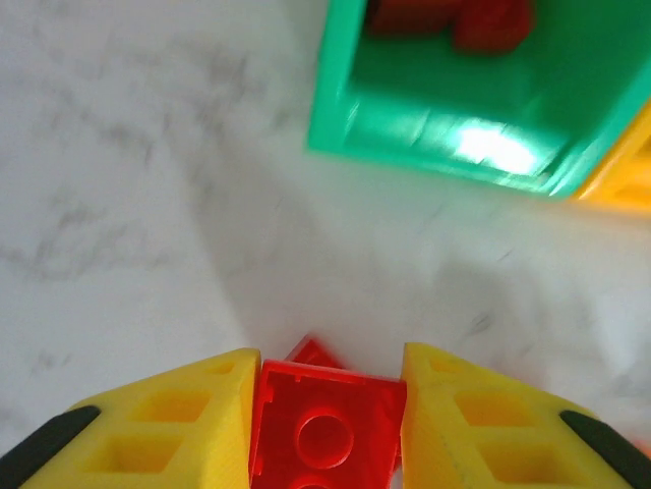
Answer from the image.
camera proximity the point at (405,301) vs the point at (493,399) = The point at (493,399).
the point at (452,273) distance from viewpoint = 0.20 m.
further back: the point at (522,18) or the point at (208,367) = The point at (522,18).
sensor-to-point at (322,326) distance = 0.19 m.
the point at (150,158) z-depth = 0.18 m.
